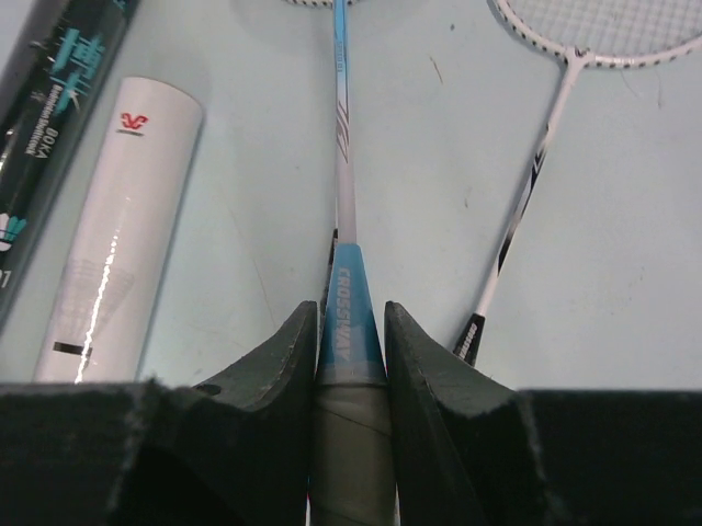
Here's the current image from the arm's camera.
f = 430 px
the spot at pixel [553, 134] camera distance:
315 mm
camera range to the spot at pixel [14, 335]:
376 mm
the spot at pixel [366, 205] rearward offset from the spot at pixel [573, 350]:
46 mm
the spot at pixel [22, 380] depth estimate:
366 mm
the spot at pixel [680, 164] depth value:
296 mm
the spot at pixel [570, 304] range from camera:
294 mm
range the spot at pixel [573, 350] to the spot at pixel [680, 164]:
151 mm
